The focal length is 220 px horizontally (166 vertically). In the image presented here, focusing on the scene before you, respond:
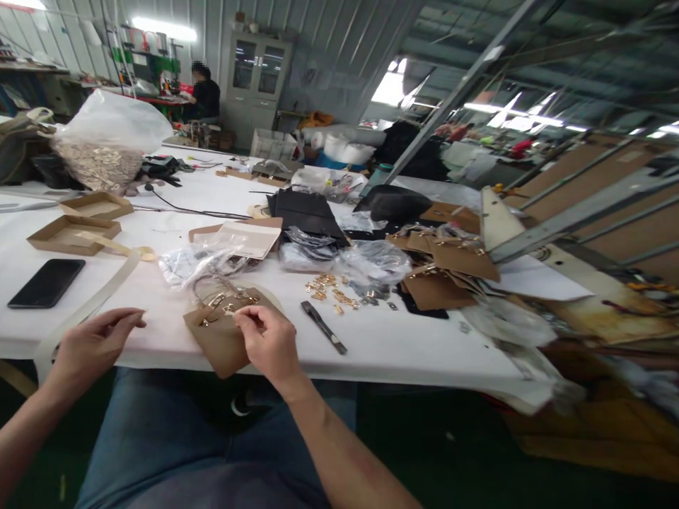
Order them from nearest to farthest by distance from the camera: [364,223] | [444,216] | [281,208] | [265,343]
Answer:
1. [265,343]
2. [281,208]
3. [364,223]
4. [444,216]

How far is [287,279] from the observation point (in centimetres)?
60.3

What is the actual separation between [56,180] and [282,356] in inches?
40.56

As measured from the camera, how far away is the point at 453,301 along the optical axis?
817mm

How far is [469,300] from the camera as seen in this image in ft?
2.800

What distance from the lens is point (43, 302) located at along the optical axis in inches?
10.72

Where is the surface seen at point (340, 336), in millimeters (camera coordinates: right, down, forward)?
(-1, 246, 536)

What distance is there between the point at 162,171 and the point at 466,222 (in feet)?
5.534

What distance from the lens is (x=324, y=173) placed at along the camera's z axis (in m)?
1.190

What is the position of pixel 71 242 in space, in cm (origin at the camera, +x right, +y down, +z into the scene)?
(-65.4, -4.2, 35.7)

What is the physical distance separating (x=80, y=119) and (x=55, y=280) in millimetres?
731

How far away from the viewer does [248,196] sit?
907 mm

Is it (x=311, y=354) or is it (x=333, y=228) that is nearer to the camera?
(x=311, y=354)

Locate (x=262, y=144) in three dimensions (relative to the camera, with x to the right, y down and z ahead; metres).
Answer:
(-0.903, -1.804, 2.558)

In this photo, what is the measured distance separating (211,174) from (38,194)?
28.21 inches

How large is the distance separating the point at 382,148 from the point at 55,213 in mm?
4224

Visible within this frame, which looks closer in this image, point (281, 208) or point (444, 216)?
point (281, 208)

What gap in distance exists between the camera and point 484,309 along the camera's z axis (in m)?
0.829

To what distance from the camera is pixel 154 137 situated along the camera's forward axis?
63.3 cm

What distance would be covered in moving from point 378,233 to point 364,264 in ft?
1.006

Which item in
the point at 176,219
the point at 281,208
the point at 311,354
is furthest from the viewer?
the point at 281,208

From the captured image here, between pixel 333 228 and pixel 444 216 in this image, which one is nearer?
pixel 333 228

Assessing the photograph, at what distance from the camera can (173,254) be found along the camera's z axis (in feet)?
1.494
